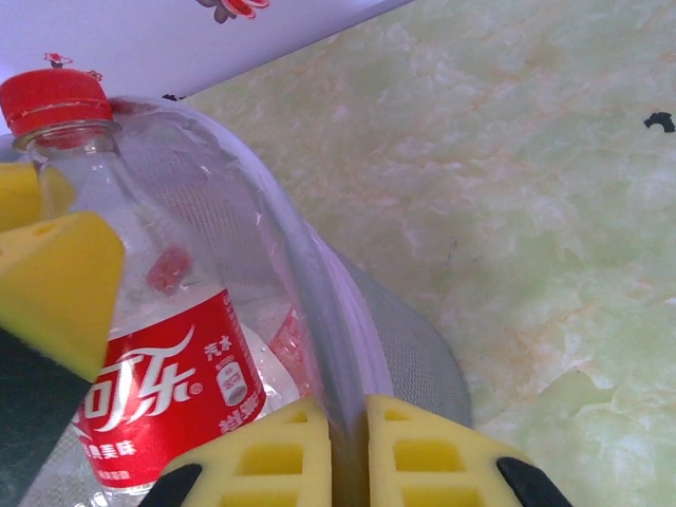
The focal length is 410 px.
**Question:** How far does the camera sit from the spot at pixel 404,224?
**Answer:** 15.5 in

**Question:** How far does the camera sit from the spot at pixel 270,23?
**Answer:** 20.0 in

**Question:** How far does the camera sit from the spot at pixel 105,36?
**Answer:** 20.3 in

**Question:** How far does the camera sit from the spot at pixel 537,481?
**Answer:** 2.3 in

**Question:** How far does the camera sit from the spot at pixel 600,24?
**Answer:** 14.2 in

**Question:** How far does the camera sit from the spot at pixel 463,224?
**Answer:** 14.5 in

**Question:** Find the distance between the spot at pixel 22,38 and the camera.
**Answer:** 20.4 in

